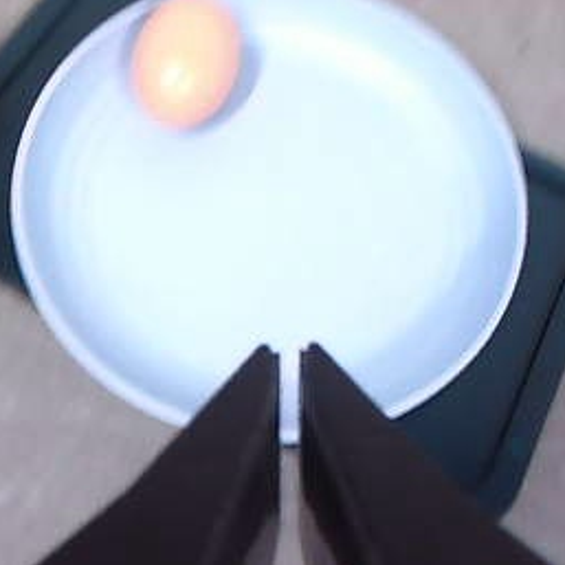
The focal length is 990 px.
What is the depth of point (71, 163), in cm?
39.8
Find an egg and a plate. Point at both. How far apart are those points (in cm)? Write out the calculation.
Egg: at (183, 56), depth ≈ 39.5 cm
Plate: at (311, 271), depth ≈ 39.6 cm
Gap in the image plane ≈ 10.0 cm
Depth gap = 39.6 − 39.5 = 0.1 cm
Straight-line distance = √(gap in the image plane² + depth gap²) = √(10.0² + 0.1²) = 10.0 cm
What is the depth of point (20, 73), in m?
0.43
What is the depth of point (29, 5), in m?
0.45
